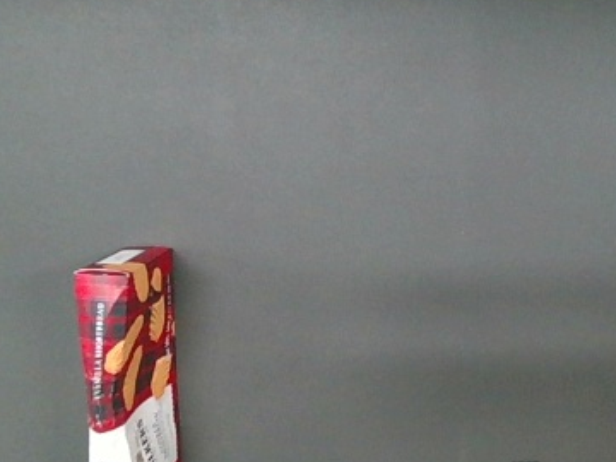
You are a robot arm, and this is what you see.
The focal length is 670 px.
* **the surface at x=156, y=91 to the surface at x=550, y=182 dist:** 32.5 cm
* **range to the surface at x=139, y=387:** 49.9 cm
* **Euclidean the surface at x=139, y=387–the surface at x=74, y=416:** 11.9 cm
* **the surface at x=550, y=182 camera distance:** 53.0 cm
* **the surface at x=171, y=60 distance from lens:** 53.8 cm
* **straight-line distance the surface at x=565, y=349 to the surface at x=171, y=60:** 40.1 cm
